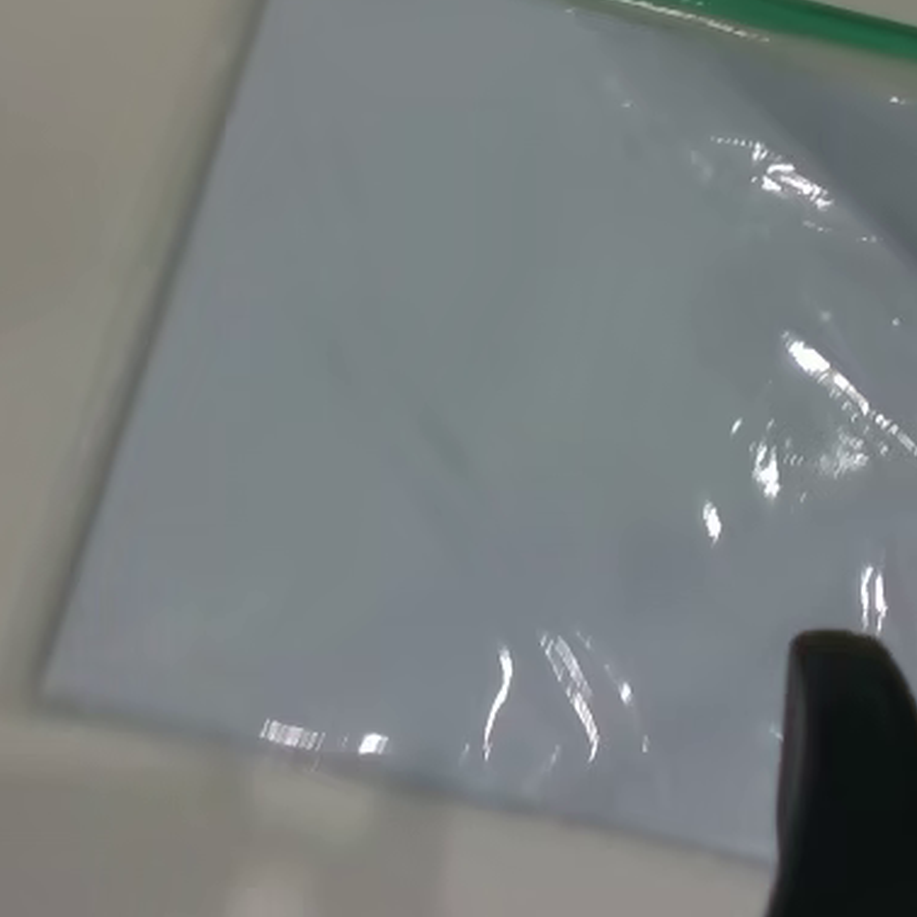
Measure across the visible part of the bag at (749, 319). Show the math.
Real span ~ 23.4 cm
Edge pixels: (631, 827), (823, 5)
Span in pixels = sqrt((823 - 631)**2 + (827 - 5)**2) = 844 px
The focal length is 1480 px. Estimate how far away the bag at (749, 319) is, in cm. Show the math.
Depth = focal length * real span / span in pixels = 1480 * 23.4 / 844 = 41.0 cm
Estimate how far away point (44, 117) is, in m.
0.38
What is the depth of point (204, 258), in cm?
37.6
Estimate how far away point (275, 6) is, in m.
0.40
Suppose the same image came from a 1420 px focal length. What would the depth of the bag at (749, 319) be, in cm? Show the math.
Depth = focal length * real span / span in pixels = 1420 * 23.4 / 844 = 39.4 cm
